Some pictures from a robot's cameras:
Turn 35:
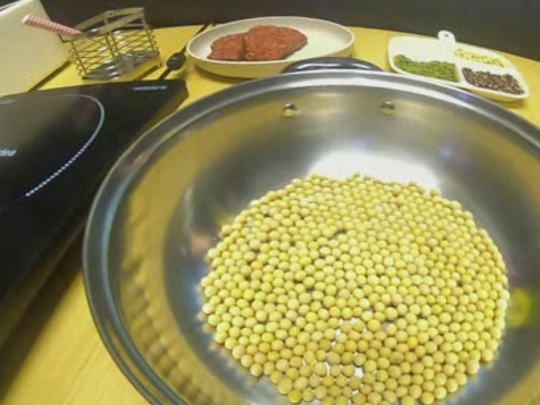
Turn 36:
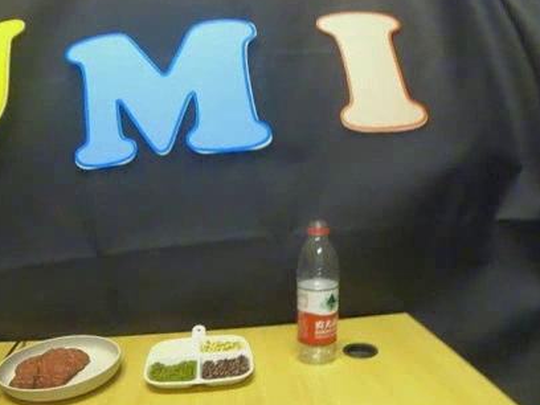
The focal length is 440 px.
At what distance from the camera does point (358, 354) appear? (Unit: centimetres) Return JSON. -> {"answer_cm": 60.4}
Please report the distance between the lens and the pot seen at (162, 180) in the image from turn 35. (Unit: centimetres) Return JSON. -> {"answer_cm": 24.4}
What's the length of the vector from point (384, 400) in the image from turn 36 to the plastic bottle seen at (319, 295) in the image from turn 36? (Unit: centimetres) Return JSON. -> {"answer_cm": 18.7}
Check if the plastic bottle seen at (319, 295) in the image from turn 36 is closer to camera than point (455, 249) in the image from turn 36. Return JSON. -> {"answer": true}
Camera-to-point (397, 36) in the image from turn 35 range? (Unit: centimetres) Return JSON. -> {"answer_cm": 53.8}
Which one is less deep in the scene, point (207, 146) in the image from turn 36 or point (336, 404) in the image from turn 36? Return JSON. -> {"answer": "point (336, 404) in the image from turn 36"}
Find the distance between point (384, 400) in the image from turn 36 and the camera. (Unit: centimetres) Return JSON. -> {"answer_cm": 45.7}
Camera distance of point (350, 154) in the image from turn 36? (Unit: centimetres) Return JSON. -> {"answer_cm": 75.4}
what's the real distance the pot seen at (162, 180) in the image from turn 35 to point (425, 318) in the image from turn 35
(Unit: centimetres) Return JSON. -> {"answer_cm": 16.9}
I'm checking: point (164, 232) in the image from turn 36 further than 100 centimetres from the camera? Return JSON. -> {"answer": false}
